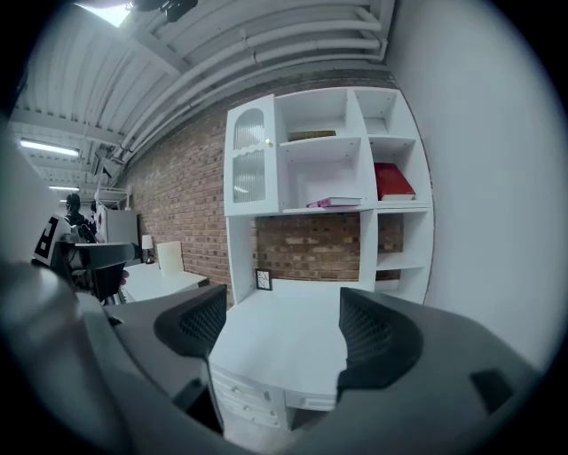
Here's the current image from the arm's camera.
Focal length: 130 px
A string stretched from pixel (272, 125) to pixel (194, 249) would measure 1.228 m.
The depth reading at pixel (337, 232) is 0.814 m.
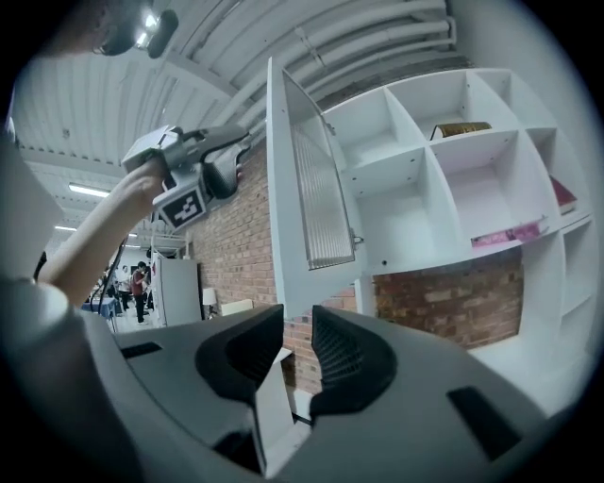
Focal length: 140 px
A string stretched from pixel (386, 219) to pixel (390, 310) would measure 0.417 m.
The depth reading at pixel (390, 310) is 0.550 m.
